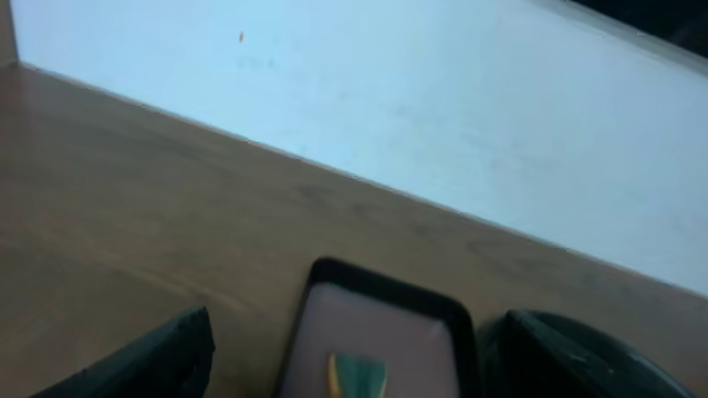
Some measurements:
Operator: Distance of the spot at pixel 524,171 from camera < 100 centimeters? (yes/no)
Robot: Yes
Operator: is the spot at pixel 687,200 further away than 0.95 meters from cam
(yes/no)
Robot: No
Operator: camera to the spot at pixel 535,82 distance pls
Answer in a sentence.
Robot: From where the picture was taken, the spot at pixel 535,82 is about 56.0 centimeters away.
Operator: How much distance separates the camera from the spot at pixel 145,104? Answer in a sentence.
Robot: Measured from the camera, the spot at pixel 145,104 is 60.9 centimeters away.
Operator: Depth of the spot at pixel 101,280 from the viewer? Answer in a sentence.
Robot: Seen from the camera, the spot at pixel 101,280 lies at a depth of 33.3 centimeters.
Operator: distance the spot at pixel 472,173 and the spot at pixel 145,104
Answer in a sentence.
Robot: In the real scene, the spot at pixel 472,173 and the spot at pixel 145,104 are separated by 58.2 centimeters, point to point.
